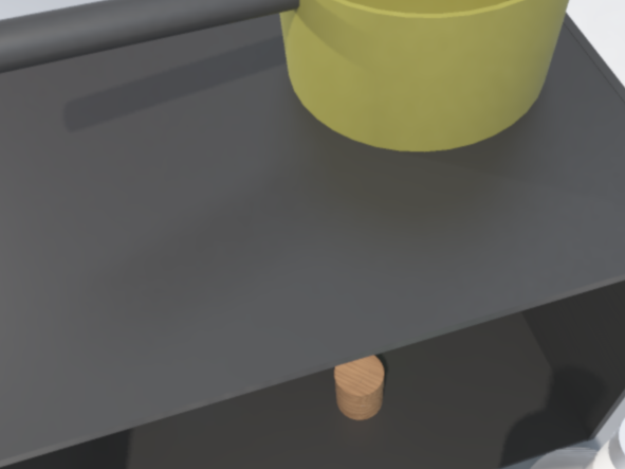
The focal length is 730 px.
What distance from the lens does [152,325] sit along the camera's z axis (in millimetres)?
367

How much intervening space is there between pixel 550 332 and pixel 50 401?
43.9 cm

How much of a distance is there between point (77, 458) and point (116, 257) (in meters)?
0.26

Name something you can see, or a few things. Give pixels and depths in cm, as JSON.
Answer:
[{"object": "pot", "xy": [338, 40], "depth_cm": 37.7}, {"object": "cylinder", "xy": [360, 388], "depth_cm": 59.3}]

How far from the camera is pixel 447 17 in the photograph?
0.35 meters

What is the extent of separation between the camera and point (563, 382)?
0.63m

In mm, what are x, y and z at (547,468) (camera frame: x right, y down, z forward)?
(133, 132, 404)

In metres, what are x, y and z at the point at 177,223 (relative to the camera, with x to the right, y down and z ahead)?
(-0.075, -0.006, 0.404)

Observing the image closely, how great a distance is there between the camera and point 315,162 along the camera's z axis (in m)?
0.42

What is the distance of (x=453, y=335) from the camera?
67.5 cm

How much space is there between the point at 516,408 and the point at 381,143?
0.32 metres

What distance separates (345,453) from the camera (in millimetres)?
615

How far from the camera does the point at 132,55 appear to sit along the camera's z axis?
1.604 feet

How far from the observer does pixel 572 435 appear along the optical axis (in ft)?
2.01

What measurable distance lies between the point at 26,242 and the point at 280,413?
311 mm
